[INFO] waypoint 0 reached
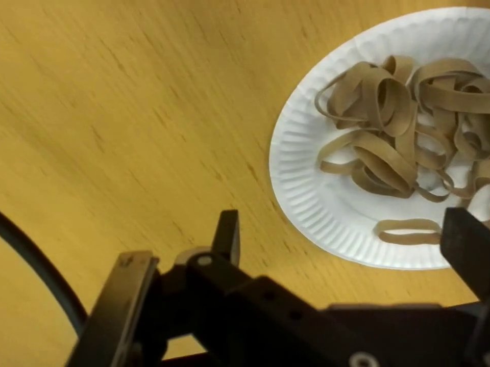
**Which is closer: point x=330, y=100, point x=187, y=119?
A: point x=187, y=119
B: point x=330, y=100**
B

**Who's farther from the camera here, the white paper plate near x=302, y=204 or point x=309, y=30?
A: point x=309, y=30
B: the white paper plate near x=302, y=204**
B

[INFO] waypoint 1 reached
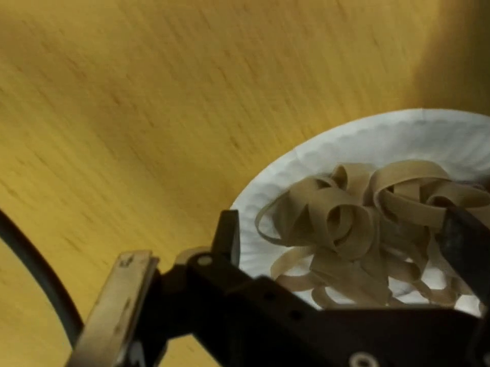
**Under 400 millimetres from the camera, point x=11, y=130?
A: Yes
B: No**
A

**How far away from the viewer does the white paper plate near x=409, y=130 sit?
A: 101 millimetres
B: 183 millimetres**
B

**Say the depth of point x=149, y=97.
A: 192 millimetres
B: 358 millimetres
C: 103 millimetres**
A

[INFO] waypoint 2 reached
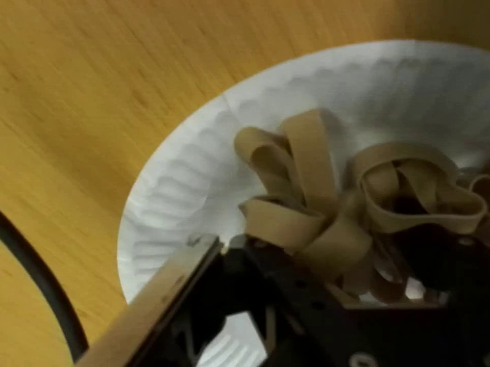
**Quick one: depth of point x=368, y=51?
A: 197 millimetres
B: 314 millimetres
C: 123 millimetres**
C

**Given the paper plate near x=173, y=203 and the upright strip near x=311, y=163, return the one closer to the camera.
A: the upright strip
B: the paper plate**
A

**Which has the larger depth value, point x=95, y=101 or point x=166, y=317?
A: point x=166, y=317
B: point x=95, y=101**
B

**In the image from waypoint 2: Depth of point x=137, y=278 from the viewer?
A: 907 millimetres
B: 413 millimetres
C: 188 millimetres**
C

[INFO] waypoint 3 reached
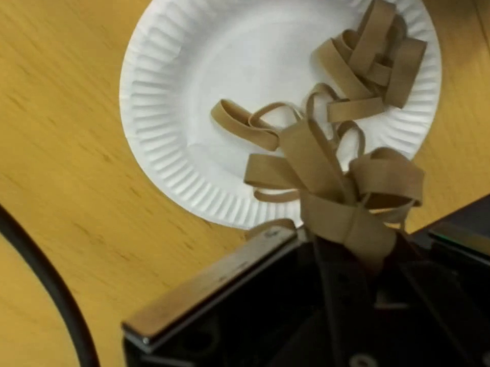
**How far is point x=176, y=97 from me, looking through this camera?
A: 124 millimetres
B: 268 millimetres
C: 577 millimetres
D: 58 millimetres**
B

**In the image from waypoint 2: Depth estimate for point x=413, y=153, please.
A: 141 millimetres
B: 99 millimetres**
A

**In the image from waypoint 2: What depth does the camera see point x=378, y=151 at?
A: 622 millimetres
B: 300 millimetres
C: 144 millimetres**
C

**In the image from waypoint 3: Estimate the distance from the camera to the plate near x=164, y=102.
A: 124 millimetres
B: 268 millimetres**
B

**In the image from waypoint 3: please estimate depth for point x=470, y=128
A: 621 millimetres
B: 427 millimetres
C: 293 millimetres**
C

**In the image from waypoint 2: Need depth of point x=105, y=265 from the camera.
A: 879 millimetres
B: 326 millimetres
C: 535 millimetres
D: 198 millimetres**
D

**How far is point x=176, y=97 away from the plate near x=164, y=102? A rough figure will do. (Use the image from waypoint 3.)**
9 millimetres

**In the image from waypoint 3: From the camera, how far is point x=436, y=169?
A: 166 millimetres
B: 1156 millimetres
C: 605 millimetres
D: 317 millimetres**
D

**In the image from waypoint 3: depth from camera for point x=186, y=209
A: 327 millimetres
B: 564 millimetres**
A

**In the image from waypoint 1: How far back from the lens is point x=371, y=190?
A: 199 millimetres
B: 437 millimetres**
A

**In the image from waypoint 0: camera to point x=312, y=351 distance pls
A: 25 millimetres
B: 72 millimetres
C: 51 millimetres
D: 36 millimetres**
B

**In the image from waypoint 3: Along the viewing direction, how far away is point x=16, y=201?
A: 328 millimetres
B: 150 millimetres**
A

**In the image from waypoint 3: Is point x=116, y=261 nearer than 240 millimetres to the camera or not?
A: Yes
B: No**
B

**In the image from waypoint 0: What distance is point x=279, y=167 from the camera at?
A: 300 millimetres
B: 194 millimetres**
A

